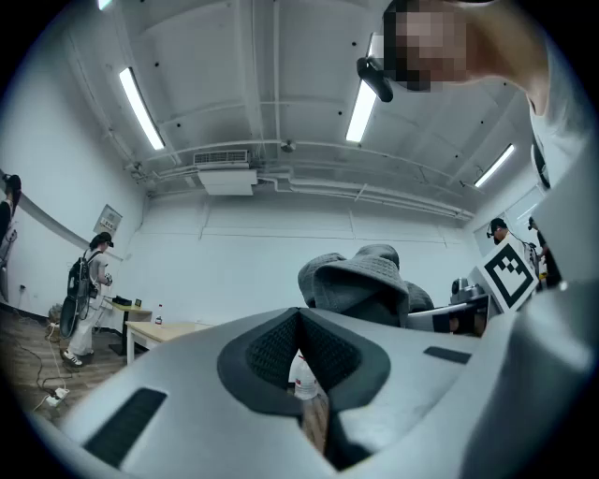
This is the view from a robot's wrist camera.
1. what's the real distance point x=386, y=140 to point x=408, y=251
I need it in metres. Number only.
2.25
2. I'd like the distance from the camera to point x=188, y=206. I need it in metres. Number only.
2.52
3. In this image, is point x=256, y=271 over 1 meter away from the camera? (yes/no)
Yes
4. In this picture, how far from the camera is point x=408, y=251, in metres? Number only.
2.37
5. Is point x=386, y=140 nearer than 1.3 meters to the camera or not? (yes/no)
No
